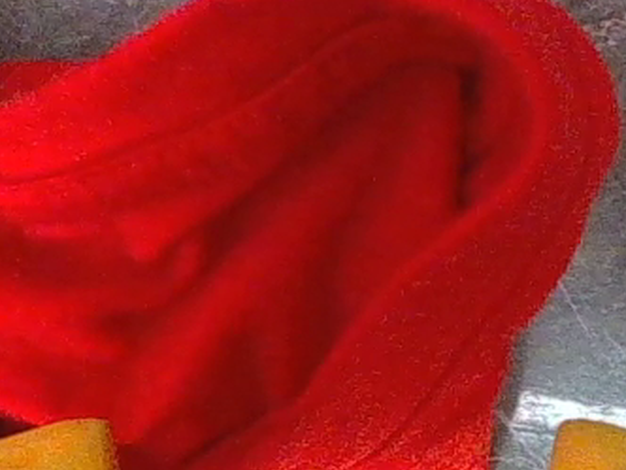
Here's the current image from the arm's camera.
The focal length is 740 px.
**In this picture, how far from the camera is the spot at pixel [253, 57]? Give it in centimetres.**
9.9 centimetres

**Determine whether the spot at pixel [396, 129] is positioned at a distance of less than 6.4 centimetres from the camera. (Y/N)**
N

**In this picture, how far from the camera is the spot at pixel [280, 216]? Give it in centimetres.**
11.0 centimetres

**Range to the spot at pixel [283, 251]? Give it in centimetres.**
10.9 centimetres

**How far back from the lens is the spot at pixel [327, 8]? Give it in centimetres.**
9.4 centimetres

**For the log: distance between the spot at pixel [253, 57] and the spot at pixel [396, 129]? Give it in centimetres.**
2.2 centimetres

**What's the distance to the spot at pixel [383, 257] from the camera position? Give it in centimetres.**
10.4 centimetres

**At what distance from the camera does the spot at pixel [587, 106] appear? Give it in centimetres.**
9.0 centimetres

